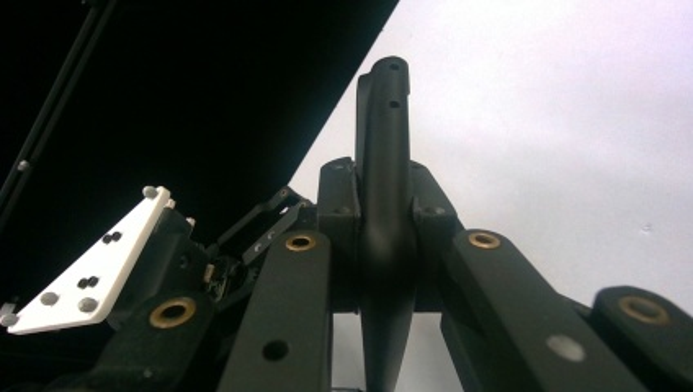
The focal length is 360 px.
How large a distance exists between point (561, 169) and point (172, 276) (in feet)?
0.799

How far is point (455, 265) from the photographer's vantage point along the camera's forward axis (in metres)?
0.071

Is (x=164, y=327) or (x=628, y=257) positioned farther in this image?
(x=628, y=257)

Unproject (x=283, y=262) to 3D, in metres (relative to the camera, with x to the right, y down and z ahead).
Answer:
(-0.012, 0.013, 0.070)

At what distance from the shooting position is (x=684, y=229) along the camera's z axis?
178 millimetres

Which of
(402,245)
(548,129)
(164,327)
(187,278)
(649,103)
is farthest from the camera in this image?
(548,129)

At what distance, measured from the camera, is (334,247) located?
83mm

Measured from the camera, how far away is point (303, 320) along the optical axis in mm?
55

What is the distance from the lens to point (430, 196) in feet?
0.297

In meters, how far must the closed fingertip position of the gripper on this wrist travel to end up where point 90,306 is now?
0.123

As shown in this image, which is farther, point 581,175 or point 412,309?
point 581,175

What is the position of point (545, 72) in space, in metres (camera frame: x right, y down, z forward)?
(0.155, -0.096, 0.275)

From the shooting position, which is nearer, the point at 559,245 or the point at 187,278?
the point at 187,278

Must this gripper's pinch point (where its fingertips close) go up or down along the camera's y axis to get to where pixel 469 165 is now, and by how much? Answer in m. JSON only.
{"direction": "up", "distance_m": 0.031}

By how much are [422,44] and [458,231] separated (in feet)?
1.271

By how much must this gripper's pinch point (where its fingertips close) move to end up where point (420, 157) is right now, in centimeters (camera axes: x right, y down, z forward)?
(6.4, -4.3, 23.2)

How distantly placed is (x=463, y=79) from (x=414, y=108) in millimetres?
60

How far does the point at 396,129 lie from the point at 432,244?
3.5 centimetres

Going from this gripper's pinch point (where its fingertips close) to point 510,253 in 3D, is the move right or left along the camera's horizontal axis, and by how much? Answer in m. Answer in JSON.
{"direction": "right", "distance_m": 0.024}

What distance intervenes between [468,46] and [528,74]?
89mm

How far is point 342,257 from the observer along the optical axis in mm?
83

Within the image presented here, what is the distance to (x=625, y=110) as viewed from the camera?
0.724ft

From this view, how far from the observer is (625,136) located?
215mm

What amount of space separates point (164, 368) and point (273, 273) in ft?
0.075

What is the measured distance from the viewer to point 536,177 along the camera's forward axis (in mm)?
247

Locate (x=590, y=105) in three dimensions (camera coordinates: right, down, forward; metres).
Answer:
(0.166, -0.061, 0.238)

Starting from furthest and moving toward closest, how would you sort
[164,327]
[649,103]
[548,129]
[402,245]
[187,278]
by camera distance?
[548,129], [649,103], [187,278], [402,245], [164,327]
